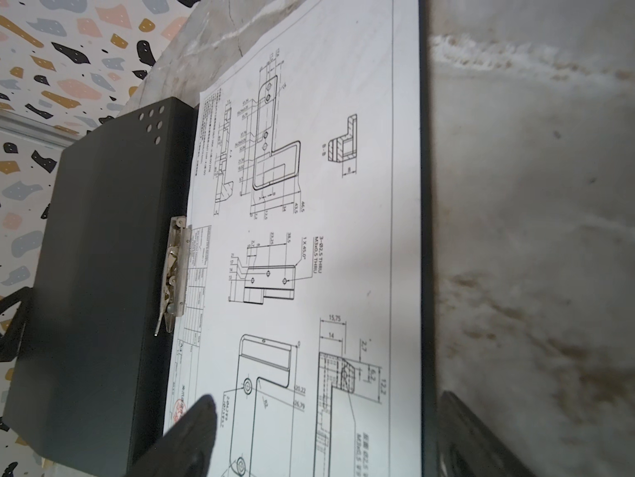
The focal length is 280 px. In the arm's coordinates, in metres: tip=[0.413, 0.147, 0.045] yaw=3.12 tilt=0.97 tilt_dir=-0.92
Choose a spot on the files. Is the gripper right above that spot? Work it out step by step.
Files: at (322, 217)
Spot straight below the gripper: (367, 392)
Gap right in the image ≈ -0.022 m
Gap up in the image ≈ 0.074 m
Image right, in the arm's axes = (cos(yaw), sin(yaw)) = (cos(3.12), sin(3.12)) = (-1.000, 0.022)
Image up, in the arm's axes = (-sin(yaw), cos(yaw)) = (-0.022, -1.000)
Move = gap right × image right + gap up × image up = -0.022 × (-1.000, 0.022) + 0.074 × (-0.022, -1.000) = (0.020, -0.074) m
New position = tip + move = (0.413, 0.147) + (0.020, -0.074) = (0.433, 0.073) m
Length of the move = √(0.020² + (-0.074)²) = 0.077 m
Lined up (within 0.02 m)? 0.077 ≥ 0.02, so no
